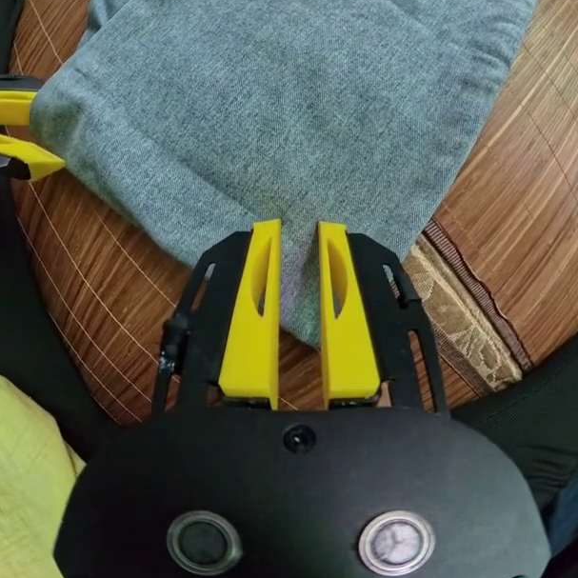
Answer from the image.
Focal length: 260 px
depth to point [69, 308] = 22 centimeters
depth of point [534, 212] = 14 centimeters
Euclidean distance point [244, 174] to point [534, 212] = 22 centimeters
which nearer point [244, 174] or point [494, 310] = point [244, 174]
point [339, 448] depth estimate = 5 centimeters
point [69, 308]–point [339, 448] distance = 28 centimeters
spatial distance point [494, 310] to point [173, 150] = 26 centimeters
